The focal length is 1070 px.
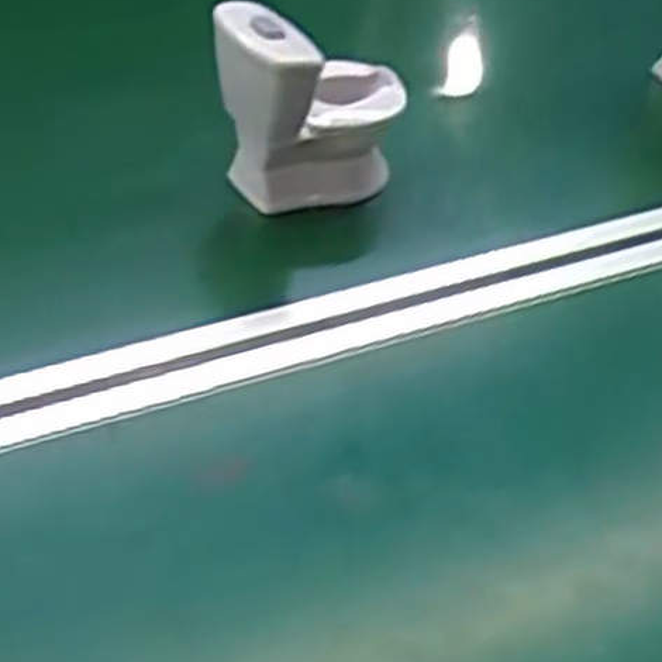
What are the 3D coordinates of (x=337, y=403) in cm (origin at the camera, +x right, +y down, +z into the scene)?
(0.3, 3.6, 52.7)

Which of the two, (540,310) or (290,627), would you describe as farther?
(290,627)

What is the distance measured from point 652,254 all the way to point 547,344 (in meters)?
0.072

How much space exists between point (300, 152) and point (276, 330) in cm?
10.4

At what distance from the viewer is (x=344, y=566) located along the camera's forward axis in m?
0.619

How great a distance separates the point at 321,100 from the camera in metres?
0.573

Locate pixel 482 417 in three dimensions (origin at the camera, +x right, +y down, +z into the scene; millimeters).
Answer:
(83, 48, 593)

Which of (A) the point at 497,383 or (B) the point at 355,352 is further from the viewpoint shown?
(A) the point at 497,383

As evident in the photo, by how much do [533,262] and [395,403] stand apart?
0.100 m

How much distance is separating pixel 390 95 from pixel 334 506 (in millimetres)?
221

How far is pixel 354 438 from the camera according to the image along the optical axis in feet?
1.821

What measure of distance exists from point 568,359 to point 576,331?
20 millimetres

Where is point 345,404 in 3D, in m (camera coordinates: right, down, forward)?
(0.007, 0.037, 0.532)

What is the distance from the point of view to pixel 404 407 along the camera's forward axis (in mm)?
557

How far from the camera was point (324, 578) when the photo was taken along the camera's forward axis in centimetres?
61.5

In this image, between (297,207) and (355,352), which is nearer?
(355,352)

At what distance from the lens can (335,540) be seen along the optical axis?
23.74 inches

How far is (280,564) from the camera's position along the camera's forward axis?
0.593 m

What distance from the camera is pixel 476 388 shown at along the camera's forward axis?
57.5 cm

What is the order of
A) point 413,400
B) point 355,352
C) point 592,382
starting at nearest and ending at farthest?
point 355,352, point 413,400, point 592,382

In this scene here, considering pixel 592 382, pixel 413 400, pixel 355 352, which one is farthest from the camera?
pixel 592 382

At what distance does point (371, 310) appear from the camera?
0.524m

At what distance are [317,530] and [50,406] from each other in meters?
0.204
